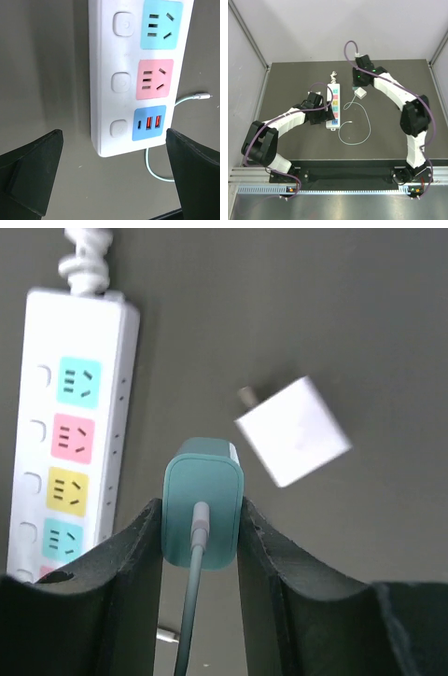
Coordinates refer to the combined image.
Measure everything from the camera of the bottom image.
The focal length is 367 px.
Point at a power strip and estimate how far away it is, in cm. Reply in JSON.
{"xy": [76, 461], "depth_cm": 27.6}
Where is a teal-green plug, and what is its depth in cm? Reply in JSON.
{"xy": [203, 503], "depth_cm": 12.8}
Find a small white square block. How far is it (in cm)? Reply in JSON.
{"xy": [295, 431], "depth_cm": 23.9}
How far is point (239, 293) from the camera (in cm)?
26.2
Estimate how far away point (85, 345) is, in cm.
26.0
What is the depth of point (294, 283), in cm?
25.4
